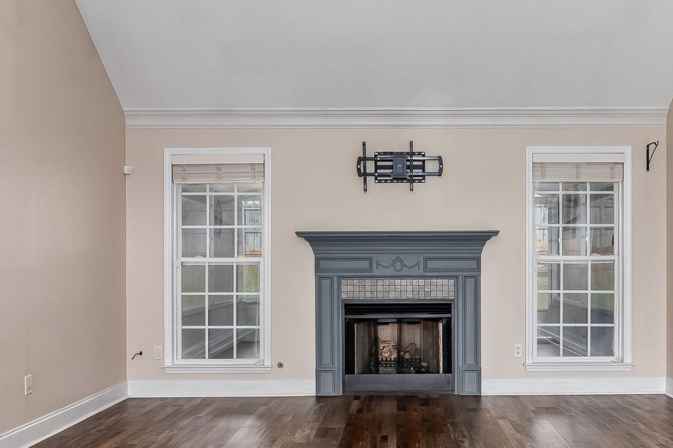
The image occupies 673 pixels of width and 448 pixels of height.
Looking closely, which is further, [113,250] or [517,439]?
[113,250]

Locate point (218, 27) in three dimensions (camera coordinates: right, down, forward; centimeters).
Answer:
(-90, -153, 535)

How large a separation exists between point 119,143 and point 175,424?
2.58 meters

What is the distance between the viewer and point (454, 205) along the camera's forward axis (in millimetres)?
5901

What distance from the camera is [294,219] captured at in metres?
6.02

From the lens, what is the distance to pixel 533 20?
5072mm

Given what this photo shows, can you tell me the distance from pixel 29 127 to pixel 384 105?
2805 mm

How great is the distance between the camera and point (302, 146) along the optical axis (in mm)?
6051

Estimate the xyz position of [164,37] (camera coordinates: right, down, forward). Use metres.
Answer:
(-1.34, -1.47, 5.48)

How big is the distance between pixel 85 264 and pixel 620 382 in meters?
4.69

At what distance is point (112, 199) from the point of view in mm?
5836

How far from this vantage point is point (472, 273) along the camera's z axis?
5.79m

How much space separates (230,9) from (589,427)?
4.14 m

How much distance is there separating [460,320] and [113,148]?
340 cm

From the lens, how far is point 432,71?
18.2 ft

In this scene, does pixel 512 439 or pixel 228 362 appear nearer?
pixel 512 439

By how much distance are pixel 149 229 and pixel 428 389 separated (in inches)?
115

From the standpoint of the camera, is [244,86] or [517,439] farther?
[244,86]

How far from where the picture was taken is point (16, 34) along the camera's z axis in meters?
4.42

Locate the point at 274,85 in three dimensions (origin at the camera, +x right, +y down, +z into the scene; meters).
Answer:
(-0.50, -1.18, 5.78)

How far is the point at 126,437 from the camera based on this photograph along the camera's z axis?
4544mm
